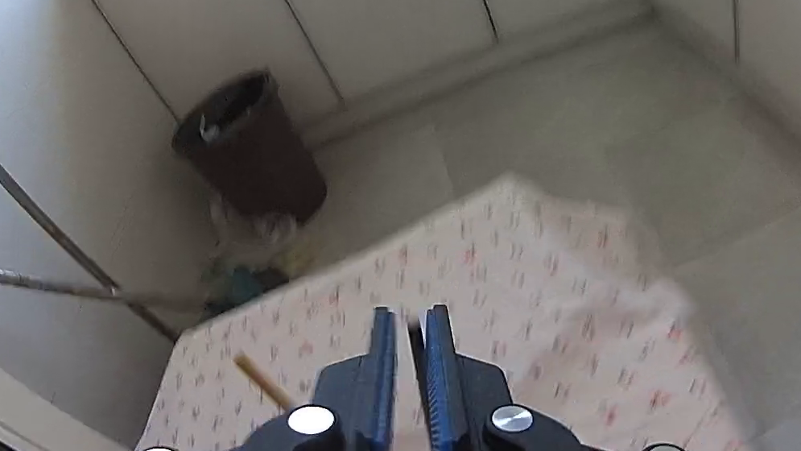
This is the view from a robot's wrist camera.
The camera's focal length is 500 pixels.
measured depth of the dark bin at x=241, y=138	89.8 centimetres
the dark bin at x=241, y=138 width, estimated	20.7 centimetres
